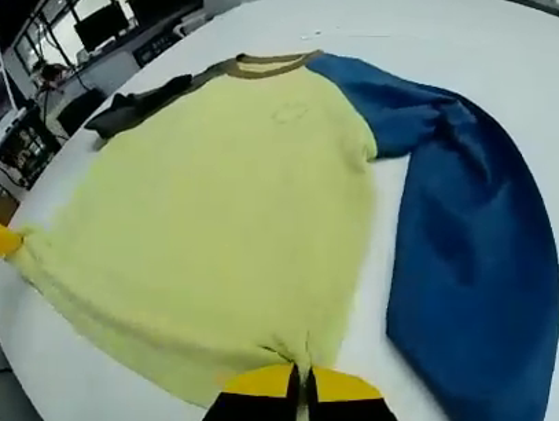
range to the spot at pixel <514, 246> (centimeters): 12
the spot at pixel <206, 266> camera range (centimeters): 17
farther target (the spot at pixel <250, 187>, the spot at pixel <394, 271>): spot at pixel <250, 187>
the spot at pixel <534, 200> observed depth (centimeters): 12
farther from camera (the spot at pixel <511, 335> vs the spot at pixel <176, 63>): spot at pixel <176, 63>
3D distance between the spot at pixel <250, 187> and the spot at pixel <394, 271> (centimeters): 11
